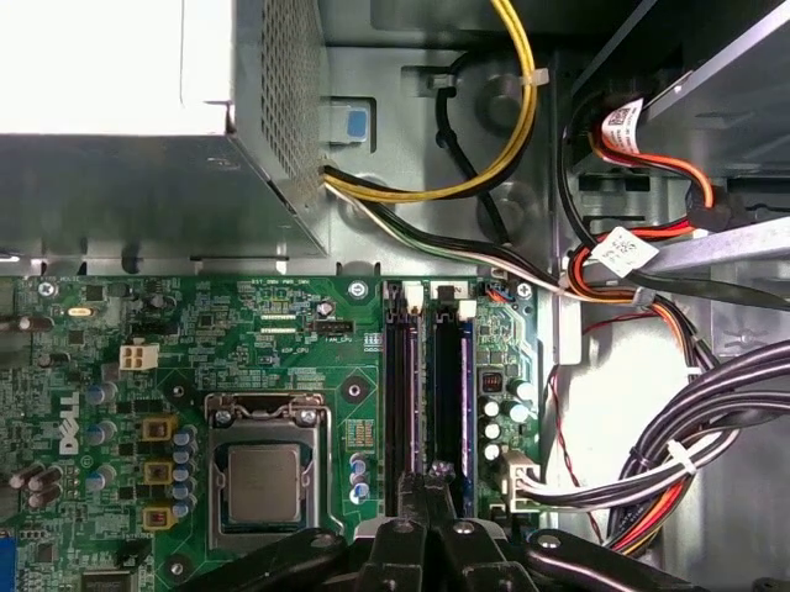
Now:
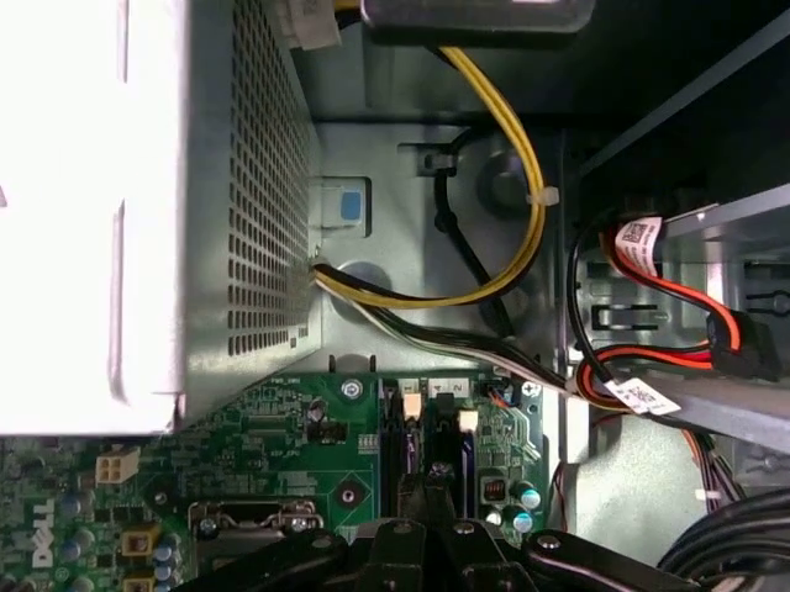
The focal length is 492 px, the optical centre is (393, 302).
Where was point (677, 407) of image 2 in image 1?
[656, 252]
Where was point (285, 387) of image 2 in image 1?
[296, 288]
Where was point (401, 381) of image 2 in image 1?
[404, 282]
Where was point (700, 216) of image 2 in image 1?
[677, 89]
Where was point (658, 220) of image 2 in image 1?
[640, 102]
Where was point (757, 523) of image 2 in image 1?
[731, 380]
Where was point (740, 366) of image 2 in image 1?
[713, 220]
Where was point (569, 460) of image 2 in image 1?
[562, 362]
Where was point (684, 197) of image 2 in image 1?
[663, 77]
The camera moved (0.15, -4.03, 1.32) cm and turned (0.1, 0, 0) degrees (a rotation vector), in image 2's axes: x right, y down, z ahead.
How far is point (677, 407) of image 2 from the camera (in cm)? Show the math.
Match in image 1: (656, 252)
Lens distortion: small
Corrected for the turn = (656, 252) rotated by (-0.1, 0, 0) degrees = (656, 253)
Disparity in y = 253 - 407 = -154 px
Pixels from centre = 253 - 302 = -49 px
Depth = (focal length × move down - pixels from centre × move ahead) / disparity = (492 × (-4.03) - (-49) × 1.32) / (-154) = (-1982.76 - (-64.68)) / (-154) = -1918.08 / (-154) = 12.5 cm
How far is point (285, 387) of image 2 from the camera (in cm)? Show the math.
Match in image 1: (296, 288)
Lens distortion: small
Corrected for the turn = (296, 288) rotated by (-0.1, 0, 0) degrees = (296, 289)
Disparity in y = 289 - 387 = -98 px
Pixels from centre = 289 - 302 = -13 px
Depth = (focal length × move down - pixels from centre × move ahead) / disparity = (492 × (-4.03) - (-13) × 1.32) / (-98) = (-1982.76 - (-17.16)) / (-98) = -1965.6 / (-98) = 20.1 cm
